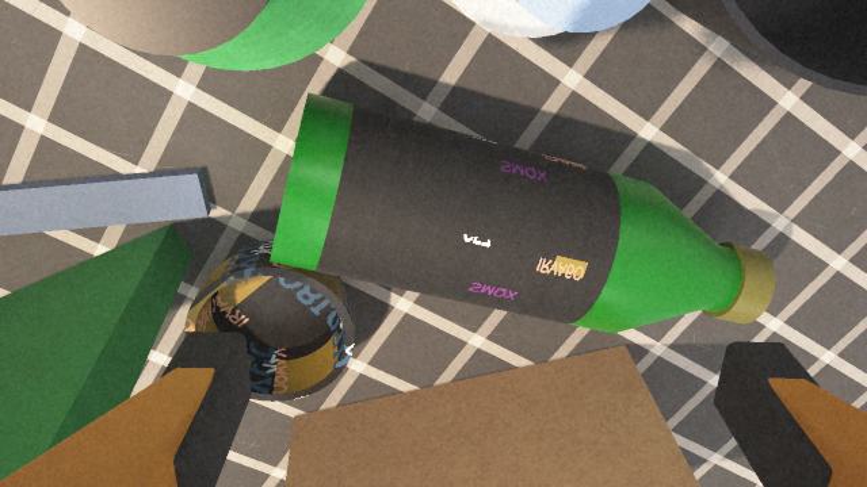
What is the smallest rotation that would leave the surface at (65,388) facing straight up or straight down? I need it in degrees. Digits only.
90
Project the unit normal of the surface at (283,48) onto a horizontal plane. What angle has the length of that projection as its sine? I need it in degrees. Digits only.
62
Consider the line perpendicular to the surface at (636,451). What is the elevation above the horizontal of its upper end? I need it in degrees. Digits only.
0
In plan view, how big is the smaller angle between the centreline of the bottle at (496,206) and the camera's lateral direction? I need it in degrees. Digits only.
17
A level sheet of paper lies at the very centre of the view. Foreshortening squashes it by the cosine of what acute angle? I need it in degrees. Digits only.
30
